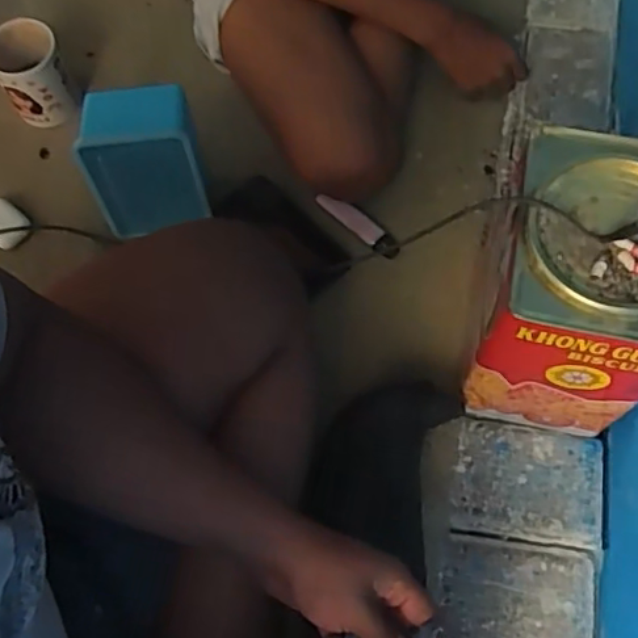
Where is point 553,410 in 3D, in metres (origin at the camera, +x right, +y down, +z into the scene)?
(0.212, 0.083, 0.675)

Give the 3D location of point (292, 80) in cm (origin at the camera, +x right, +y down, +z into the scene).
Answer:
(-2.9, -25.7, 79.2)

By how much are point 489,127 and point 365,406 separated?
382 millimetres

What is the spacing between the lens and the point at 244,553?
1.686 ft

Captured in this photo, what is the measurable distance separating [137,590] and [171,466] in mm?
95

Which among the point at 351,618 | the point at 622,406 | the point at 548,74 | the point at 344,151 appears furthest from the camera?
the point at 548,74

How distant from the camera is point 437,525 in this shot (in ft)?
2.266

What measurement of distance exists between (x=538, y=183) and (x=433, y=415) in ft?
0.756

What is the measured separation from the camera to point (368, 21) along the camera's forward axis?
81.3 centimetres

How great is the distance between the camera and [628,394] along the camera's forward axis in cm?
60.0

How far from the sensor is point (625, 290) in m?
0.537

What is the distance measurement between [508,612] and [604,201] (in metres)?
0.365

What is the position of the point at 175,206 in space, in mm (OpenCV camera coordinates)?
(-147, -115, 753)

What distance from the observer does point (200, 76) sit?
3.060 feet

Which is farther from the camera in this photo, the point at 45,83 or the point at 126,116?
the point at 45,83

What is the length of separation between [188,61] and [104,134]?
0.951ft

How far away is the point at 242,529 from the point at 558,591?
0.324 m

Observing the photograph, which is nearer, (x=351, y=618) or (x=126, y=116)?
(x=351, y=618)

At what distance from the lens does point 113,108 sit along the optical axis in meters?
0.710

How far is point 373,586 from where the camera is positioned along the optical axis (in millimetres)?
518

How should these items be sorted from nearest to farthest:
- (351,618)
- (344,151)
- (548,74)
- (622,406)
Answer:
(351,618) → (622,406) → (344,151) → (548,74)

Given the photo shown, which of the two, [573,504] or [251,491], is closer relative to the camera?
[251,491]

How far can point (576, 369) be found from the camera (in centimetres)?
57.4
